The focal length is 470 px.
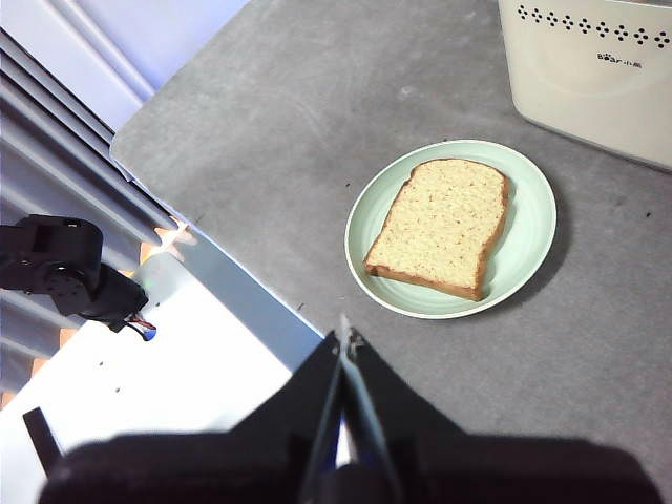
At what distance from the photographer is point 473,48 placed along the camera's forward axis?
1.892ft

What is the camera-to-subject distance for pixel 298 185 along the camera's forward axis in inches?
22.77

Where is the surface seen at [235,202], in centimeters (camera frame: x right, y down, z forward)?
(-13.9, -6.2, 60.5)

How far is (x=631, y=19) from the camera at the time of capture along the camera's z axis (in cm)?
30.8

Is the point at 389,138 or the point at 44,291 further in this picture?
the point at 389,138

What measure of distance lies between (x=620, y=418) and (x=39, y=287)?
505 millimetres

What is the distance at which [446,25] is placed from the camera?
615 millimetres

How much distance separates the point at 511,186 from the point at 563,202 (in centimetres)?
4.7

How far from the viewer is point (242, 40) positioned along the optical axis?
791 mm

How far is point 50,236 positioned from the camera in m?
0.45

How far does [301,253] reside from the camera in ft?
1.72

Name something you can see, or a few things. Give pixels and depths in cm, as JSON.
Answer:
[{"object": "pale green plate", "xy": [530, 225], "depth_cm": 42.9}, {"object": "bread", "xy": [446, 223], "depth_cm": 44.7}, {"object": "cream toaster", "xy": [588, 63], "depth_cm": 36.0}]

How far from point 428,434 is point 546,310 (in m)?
0.35

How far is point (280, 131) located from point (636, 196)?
42.4cm

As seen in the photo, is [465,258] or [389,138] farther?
[389,138]

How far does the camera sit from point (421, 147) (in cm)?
53.4

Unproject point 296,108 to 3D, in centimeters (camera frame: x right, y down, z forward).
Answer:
(-6.6, -19.5, 65.1)

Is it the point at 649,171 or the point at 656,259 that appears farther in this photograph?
the point at 649,171
